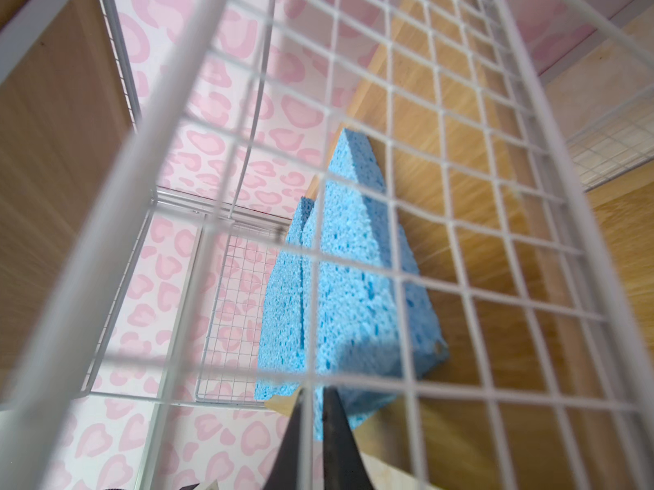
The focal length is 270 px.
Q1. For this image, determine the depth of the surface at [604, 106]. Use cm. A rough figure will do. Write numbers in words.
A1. twenty-eight centimetres

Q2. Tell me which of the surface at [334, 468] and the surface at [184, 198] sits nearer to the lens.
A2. the surface at [334, 468]

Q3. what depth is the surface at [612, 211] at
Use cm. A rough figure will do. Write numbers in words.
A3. twenty-four centimetres

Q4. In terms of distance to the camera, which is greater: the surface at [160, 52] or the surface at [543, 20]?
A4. the surface at [160, 52]

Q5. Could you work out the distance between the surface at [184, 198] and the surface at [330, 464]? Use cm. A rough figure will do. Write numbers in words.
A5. seventy-seven centimetres

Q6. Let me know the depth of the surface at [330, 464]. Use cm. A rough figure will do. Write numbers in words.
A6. six centimetres

